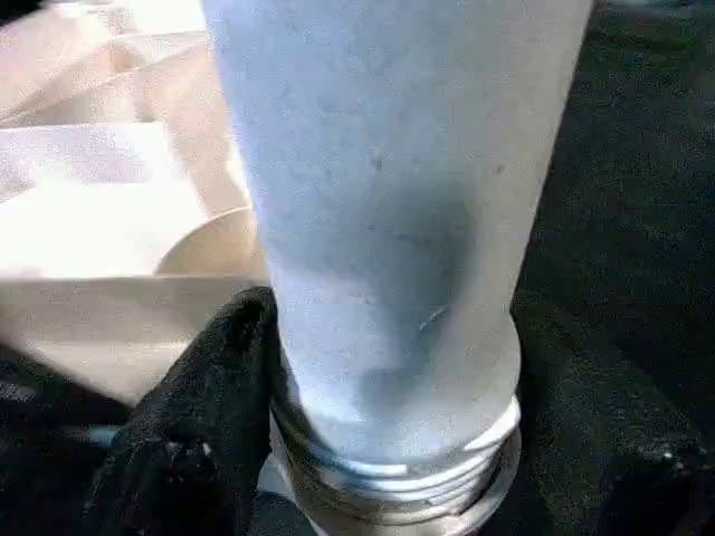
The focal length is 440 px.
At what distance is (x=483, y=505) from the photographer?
0.293ft

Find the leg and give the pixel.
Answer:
(390,200)

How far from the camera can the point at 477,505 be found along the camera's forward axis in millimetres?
89

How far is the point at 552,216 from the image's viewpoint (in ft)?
0.660

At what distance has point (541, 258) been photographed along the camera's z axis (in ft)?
0.594
